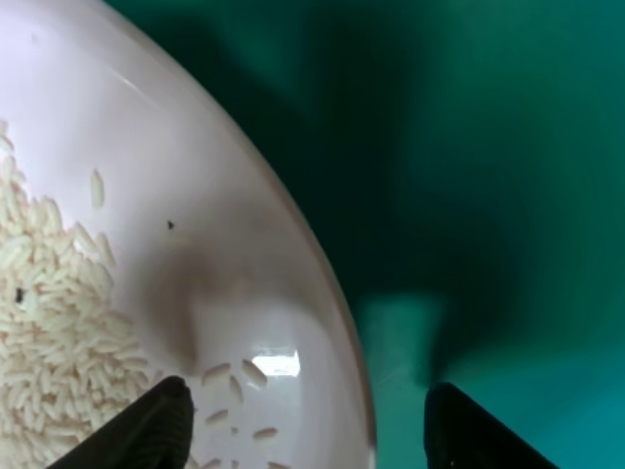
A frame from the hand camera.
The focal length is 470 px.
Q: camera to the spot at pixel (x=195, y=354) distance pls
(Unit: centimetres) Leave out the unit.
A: 10.0
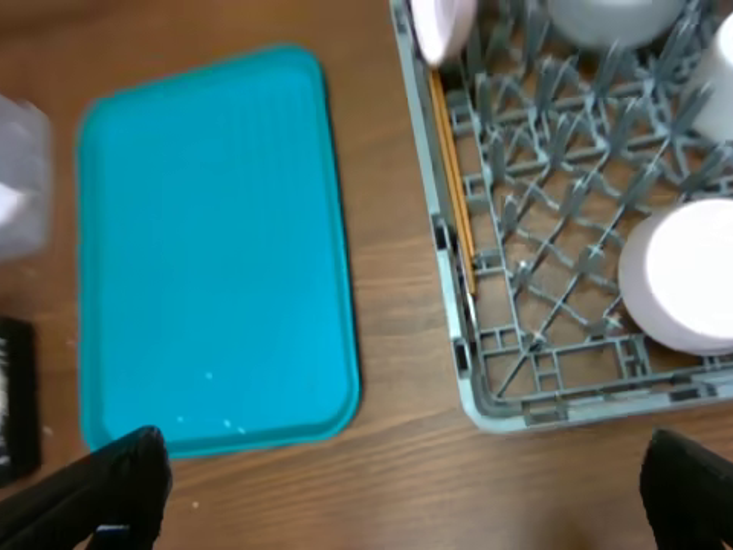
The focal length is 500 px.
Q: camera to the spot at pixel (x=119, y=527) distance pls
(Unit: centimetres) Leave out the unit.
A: 8.6
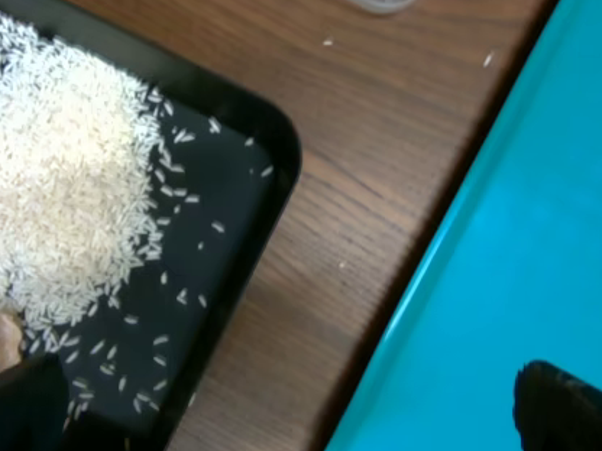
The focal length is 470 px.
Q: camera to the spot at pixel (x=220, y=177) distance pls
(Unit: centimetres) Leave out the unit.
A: 22.1
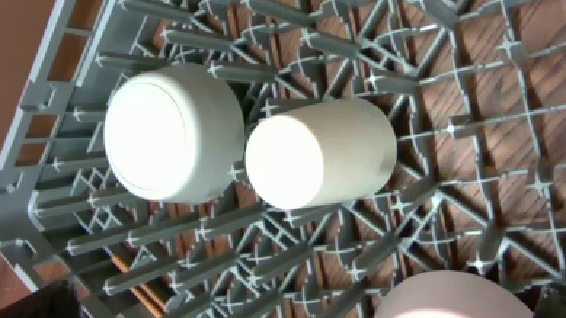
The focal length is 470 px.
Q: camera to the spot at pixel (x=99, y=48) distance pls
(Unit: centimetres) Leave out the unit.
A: 43.4
